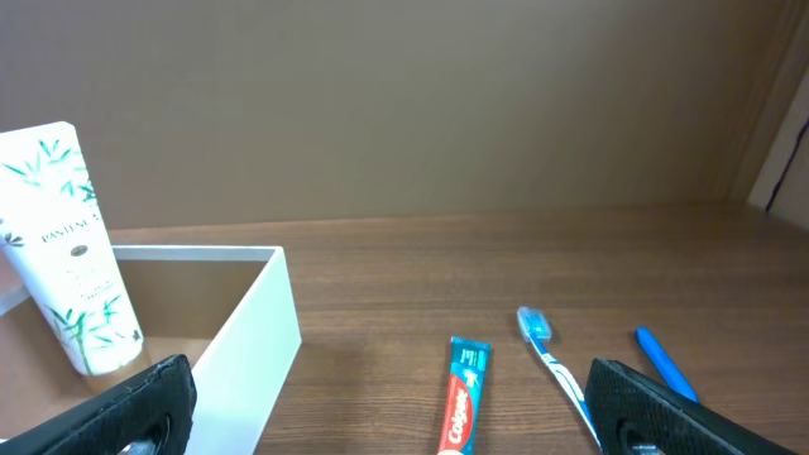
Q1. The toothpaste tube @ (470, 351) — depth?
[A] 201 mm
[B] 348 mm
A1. [B] 348 mm

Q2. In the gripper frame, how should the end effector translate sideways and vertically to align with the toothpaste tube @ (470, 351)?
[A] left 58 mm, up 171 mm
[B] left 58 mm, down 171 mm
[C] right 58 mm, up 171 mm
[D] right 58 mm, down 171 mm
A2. [D] right 58 mm, down 171 mm

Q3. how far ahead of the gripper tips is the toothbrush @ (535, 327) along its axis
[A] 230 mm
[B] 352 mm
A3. [A] 230 mm

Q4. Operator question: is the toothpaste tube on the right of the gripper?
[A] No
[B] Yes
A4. [B] Yes

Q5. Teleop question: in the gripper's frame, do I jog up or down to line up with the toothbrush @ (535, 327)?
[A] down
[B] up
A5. [A] down

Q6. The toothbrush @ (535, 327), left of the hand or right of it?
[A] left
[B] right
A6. [B] right

